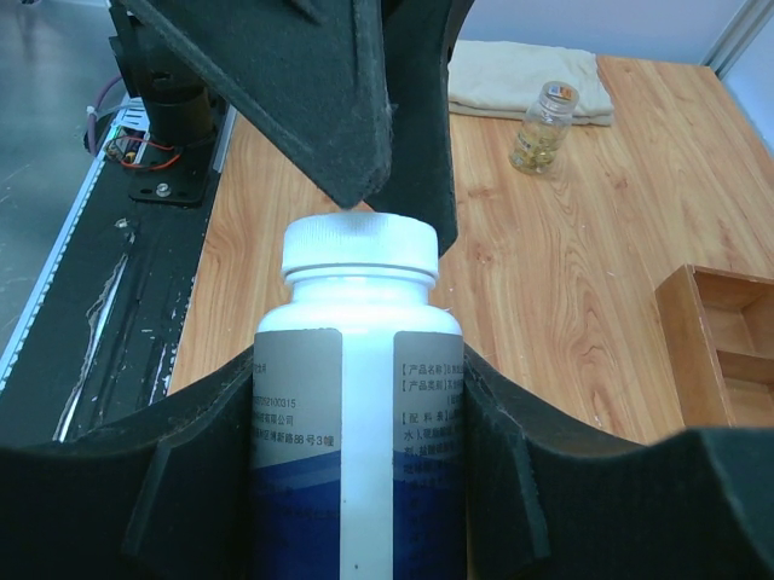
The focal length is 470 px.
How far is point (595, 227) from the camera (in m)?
0.517
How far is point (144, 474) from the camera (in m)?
0.064
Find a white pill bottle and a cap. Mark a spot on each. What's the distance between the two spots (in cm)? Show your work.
White pill bottle: pixel (358, 458), depth: about 8.9 cm
Cap: pixel (353, 238), depth: about 9.9 cm
Difference in the image plane: about 4.3 cm
Depth difference = 9.9 - 8.9 = 1.0 cm
Total distance = sqrt(difference in the image plane^2 + depth difference^2) = sqrt(4.3^2 + 1.0^2) = 4.4 cm
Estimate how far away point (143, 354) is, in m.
0.376
